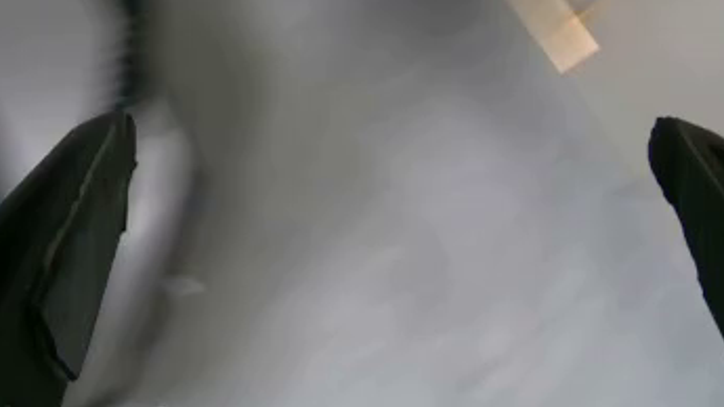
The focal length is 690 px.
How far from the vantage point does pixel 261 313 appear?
68.8 cm

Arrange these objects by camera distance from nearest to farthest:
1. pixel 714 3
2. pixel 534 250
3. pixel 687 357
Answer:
pixel 714 3 < pixel 687 357 < pixel 534 250

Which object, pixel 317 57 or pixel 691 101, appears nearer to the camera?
pixel 691 101

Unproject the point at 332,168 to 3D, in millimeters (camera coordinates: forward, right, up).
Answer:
(684, -30, 35)

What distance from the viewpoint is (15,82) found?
462mm

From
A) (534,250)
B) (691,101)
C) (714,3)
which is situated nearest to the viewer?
(714,3)

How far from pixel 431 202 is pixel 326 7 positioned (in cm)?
22.2

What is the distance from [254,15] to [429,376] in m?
0.403

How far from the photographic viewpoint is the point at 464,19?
54.4 cm

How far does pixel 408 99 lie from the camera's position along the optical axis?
69.2 cm

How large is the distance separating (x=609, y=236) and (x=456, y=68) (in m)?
0.224

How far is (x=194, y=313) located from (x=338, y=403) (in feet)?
0.563

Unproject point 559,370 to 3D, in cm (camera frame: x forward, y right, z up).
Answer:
(74.8, 20.6, -17.4)

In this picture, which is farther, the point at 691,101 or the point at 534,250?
the point at 534,250

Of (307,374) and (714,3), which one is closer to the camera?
(714,3)

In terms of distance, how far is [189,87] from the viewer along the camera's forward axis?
2.158 feet

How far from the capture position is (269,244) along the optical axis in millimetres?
682

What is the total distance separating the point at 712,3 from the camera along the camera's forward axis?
0.338 m

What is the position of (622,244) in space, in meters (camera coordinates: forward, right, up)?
(0.592, 0.218, -0.034)

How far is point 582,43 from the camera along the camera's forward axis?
0.444 metres

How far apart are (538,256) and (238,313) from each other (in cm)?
31.2

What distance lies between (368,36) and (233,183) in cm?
19.7

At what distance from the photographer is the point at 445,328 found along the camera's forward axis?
2.358ft
